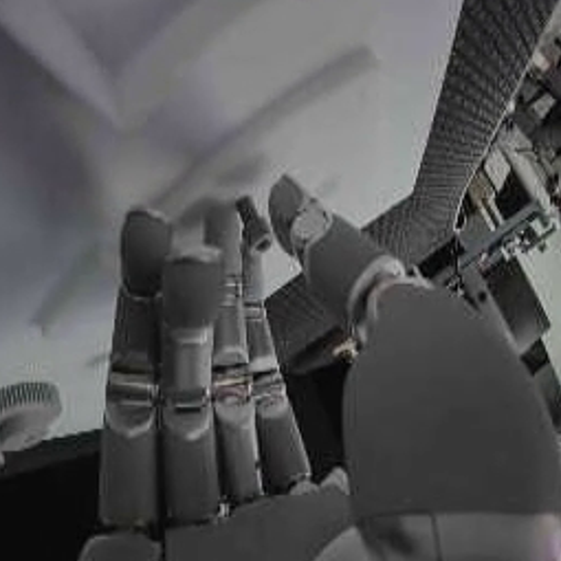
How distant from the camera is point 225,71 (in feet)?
0.27

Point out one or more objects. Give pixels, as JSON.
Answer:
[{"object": "gear", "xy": [14, 414]}]

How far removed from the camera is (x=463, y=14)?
0.10m

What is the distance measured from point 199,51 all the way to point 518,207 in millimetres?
1553

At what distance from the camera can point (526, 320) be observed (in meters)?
0.97

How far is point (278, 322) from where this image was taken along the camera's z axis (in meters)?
0.36

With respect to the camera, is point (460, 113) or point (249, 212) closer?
point (249, 212)

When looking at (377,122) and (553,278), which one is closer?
(377,122)

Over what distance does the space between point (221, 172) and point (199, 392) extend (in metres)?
0.07

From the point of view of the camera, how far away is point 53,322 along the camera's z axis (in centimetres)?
12.2

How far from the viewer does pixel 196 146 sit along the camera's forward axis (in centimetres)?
10.1

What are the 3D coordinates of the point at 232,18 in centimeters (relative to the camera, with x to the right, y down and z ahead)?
(-1.5, -5.8, 7.1)

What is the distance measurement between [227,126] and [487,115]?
0.22 meters

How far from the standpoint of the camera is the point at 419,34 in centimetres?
10.2

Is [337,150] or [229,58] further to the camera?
[337,150]

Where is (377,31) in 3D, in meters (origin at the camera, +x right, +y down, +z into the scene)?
(0.034, -0.077, 0.094)

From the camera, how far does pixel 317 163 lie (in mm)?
139

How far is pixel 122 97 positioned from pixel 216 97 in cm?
3.0
